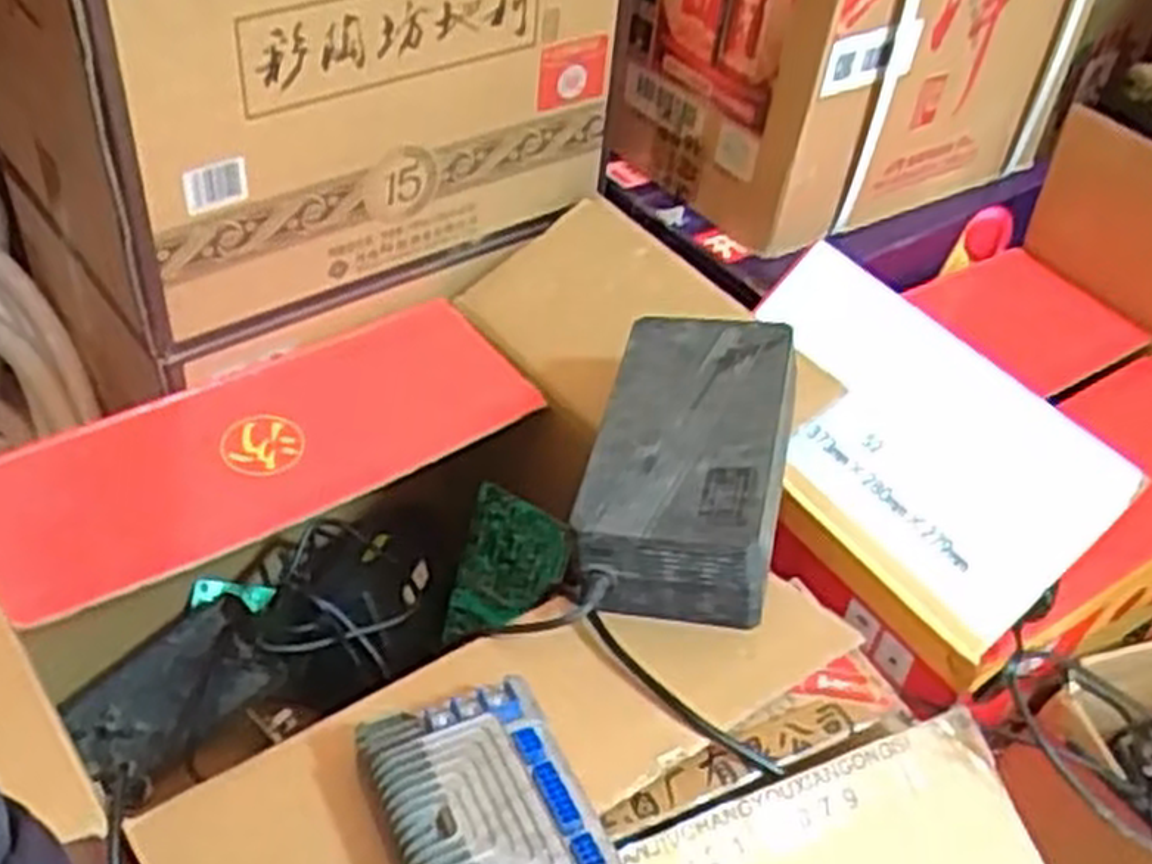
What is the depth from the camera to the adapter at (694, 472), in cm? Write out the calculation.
Opposite edges: (704, 319), (657, 619)
True span across the line of sight ≈ 18.1 cm
Span in the image = √((704 − 657)² + (619 − 319)²) = 304 px
Focal length ≈ 1140 px
Depth = focal length × true span ÷ span in the image = 1140 × 18.1 ÷ 304 = 67.9 cm
